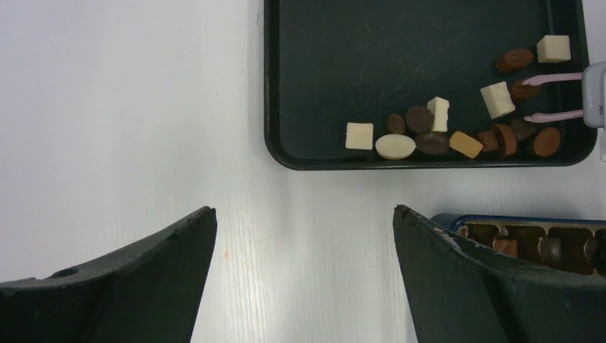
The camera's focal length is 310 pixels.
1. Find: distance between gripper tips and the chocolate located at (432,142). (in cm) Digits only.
21.6
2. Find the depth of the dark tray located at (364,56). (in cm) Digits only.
34.5
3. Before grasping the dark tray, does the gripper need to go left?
No.
